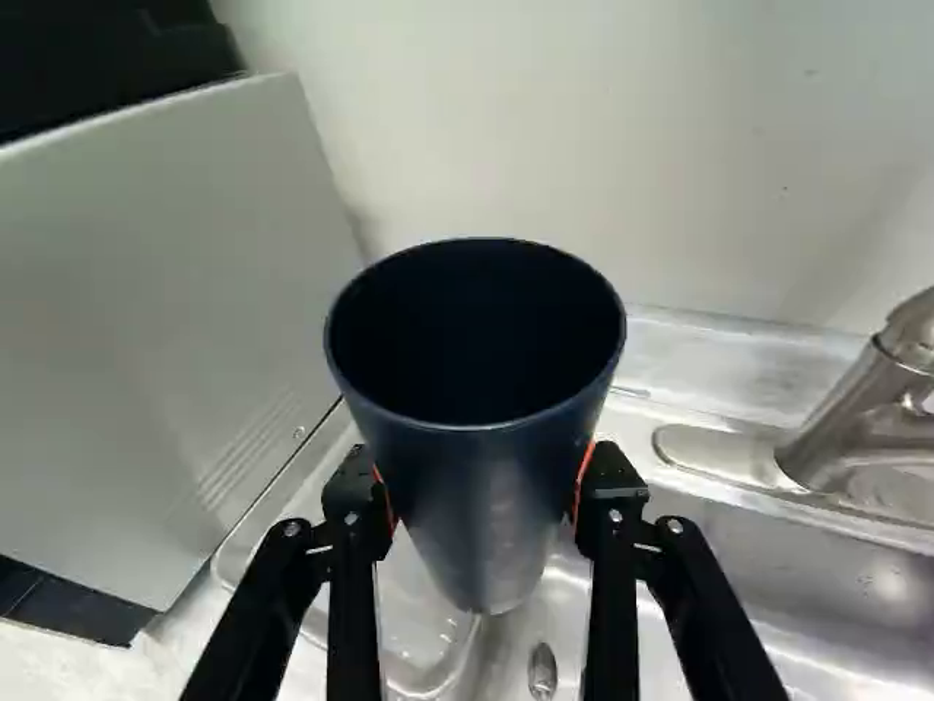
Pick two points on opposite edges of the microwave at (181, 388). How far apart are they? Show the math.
Actual span ≈ 36.2 cm
Endpoints: (181, 95), (181, 590)
Span in pixels = 590 - 95 = 495 px
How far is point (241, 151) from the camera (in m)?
0.253
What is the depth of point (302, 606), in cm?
11.6
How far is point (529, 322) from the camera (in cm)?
12.5
